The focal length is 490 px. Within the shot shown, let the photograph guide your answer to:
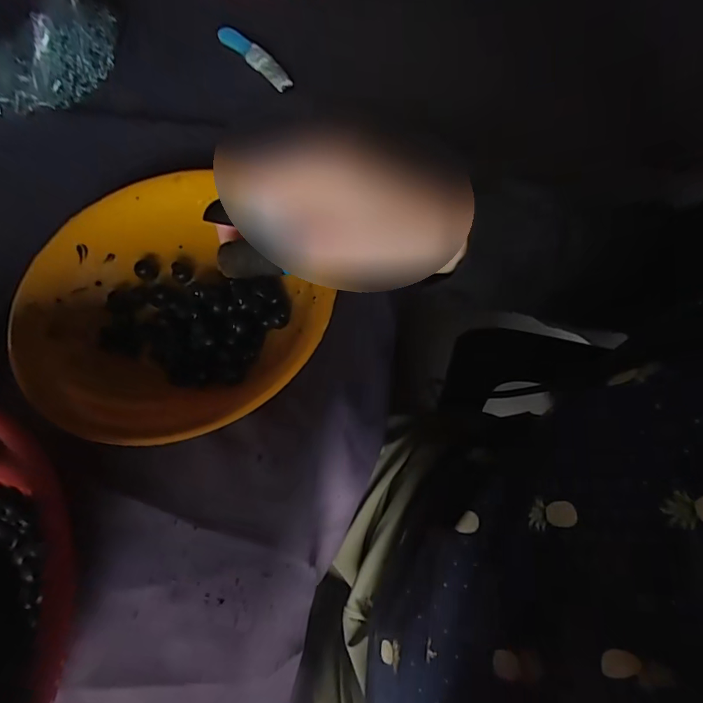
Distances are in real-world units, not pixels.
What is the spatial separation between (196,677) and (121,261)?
318mm

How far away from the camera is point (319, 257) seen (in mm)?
245

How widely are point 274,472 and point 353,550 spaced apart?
0.410 feet

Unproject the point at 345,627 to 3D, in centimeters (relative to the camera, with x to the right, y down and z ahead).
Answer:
(-0.5, 21.4, 38.2)

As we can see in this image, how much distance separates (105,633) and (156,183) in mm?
344

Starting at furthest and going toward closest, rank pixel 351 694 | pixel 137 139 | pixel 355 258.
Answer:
pixel 137 139, pixel 351 694, pixel 355 258

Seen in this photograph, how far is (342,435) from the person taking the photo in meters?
0.390

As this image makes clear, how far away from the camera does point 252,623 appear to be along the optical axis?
0.299 metres

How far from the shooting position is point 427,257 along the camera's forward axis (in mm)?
242

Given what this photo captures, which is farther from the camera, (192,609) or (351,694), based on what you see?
(351,694)

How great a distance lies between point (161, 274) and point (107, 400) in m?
0.124

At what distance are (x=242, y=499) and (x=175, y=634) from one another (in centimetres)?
8.6

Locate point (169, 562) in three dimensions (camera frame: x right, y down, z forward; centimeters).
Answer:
(-11.7, 13.5, 31.5)

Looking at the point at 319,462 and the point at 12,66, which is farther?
the point at 12,66

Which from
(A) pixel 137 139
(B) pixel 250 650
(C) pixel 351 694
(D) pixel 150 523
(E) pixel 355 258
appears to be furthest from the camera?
(A) pixel 137 139

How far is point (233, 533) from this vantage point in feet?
1.060

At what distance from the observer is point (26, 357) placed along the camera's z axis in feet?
1.148

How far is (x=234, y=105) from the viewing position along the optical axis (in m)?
0.589

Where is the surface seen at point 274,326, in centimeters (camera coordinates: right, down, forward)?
(-5.8, -1.9, 37.4)

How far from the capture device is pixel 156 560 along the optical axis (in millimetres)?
316

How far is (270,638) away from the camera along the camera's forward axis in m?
0.301

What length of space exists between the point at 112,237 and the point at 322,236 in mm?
269

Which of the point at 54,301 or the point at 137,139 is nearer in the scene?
the point at 54,301
